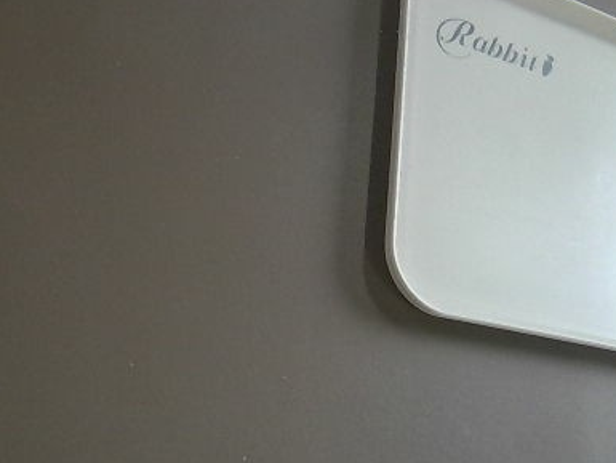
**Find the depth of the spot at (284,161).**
~37.6 centimetres

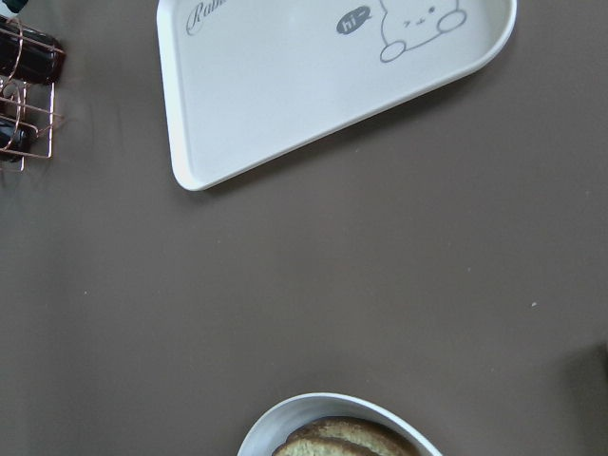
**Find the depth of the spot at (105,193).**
~51.0 centimetres

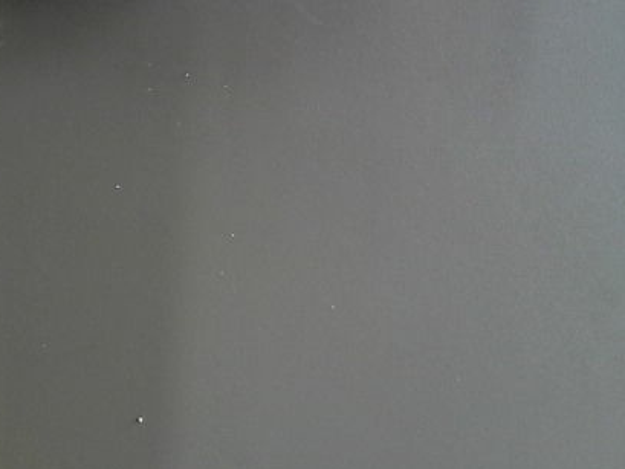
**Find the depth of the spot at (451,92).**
~33.1 centimetres

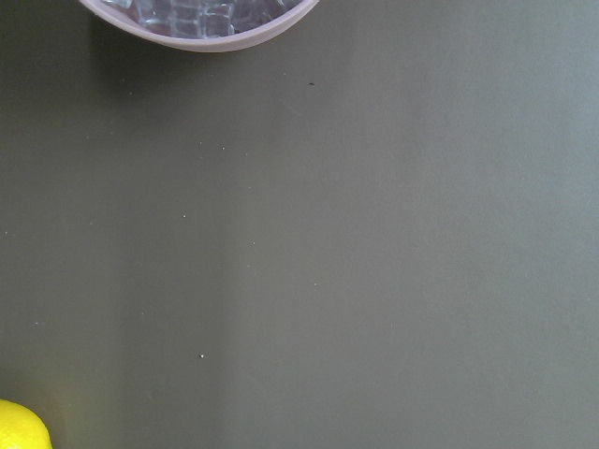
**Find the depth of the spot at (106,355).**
~35.8 centimetres

